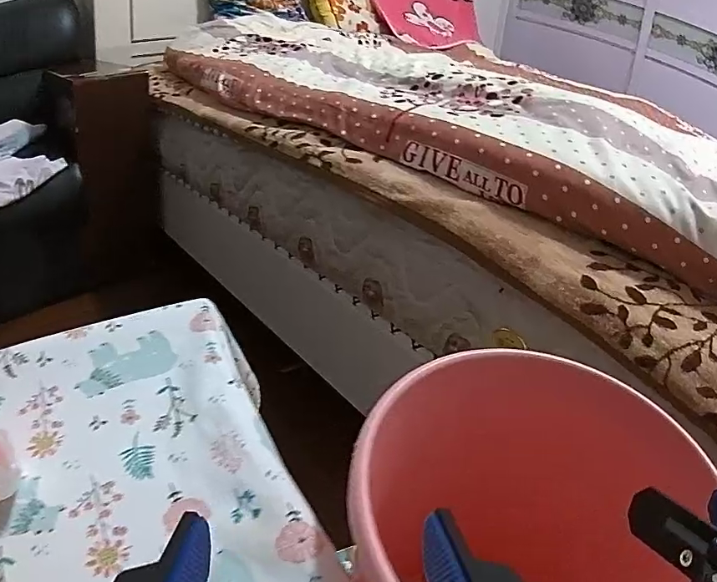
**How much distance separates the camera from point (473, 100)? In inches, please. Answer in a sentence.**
That's 30.1 in.

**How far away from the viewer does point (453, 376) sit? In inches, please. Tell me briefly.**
Close to 11.3 in.

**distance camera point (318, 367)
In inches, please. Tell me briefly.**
Maybe 34.6 in.

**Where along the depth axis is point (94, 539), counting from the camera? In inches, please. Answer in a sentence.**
It's 7.6 in away.

